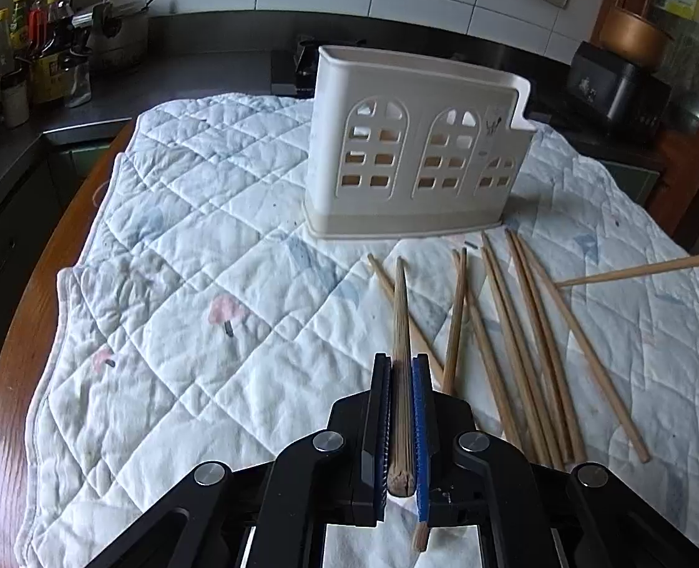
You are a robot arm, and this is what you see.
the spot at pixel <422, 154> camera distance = 275 millimetres
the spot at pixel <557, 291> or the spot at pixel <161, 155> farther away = the spot at pixel <161, 155>
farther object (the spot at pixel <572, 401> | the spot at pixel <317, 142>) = the spot at pixel <317, 142>
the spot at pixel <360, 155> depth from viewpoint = 271 millimetres
